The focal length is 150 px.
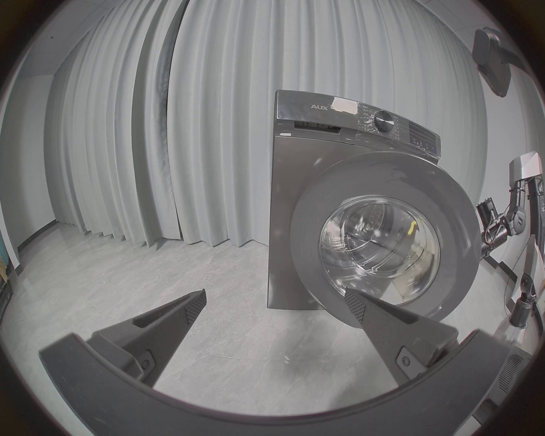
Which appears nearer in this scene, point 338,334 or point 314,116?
point 314,116

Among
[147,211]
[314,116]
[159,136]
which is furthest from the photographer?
[147,211]

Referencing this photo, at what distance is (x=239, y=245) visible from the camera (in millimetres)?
1059

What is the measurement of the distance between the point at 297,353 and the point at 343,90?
1.343 m

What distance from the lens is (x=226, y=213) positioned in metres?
1.003

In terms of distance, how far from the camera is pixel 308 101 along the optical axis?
0.983 feet

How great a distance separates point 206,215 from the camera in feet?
3.117

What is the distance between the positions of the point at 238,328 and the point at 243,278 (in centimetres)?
30.6

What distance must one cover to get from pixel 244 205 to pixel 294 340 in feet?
2.615

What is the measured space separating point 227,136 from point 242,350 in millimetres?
1054

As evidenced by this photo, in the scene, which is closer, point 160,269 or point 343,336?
point 343,336

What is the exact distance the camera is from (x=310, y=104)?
301 mm

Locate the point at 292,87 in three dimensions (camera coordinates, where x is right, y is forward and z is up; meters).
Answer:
(0.114, 0.674, 0.749)

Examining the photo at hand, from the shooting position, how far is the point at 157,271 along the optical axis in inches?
30.53

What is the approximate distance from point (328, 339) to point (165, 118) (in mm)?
1494

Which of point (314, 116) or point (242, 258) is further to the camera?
point (242, 258)

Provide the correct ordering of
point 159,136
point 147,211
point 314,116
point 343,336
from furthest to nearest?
point 147,211
point 159,136
point 343,336
point 314,116

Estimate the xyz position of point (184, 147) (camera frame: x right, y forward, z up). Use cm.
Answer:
(-56.2, 80.3, 45.1)

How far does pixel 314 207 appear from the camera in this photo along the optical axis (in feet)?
1.264

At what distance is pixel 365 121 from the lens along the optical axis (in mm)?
303

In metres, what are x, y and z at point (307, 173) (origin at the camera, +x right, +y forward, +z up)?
(0.094, 0.378, 0.117)

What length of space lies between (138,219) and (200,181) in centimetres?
54.7

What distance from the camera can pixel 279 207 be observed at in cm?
42.2
